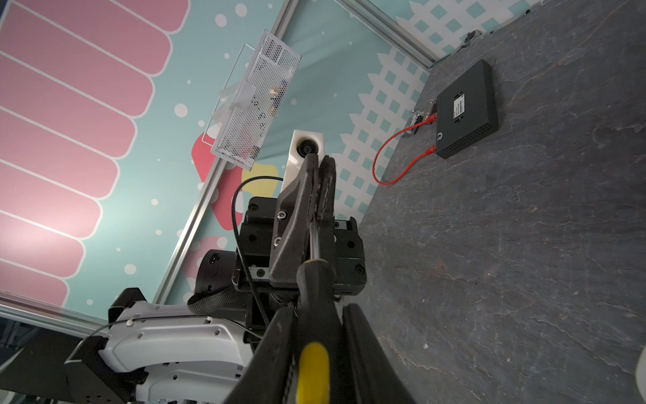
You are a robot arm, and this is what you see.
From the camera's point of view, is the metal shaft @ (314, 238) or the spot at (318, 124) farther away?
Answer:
the spot at (318, 124)
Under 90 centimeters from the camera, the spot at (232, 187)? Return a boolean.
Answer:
true
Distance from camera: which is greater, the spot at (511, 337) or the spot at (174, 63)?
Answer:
the spot at (174, 63)
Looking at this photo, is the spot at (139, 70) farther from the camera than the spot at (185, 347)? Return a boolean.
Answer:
true
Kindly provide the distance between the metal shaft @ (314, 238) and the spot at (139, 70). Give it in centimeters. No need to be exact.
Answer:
66 centimeters
